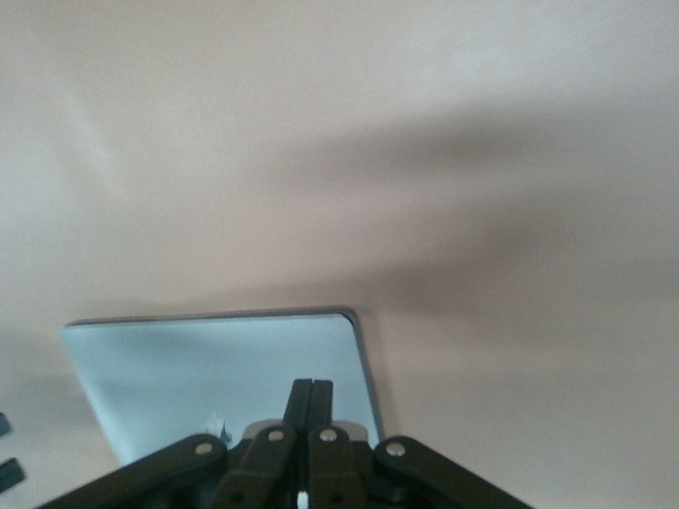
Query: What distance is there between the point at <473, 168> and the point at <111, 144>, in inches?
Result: ~10.4 inches.
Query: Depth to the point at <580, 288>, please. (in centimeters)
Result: ~24.2 centimeters.
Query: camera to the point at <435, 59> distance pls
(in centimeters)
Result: ~22.4 centimeters.
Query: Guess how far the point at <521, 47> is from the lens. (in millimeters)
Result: ~210 millimeters.
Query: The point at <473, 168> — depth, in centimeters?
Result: ~23.7 centimeters.
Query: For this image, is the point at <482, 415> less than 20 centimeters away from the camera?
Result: No.
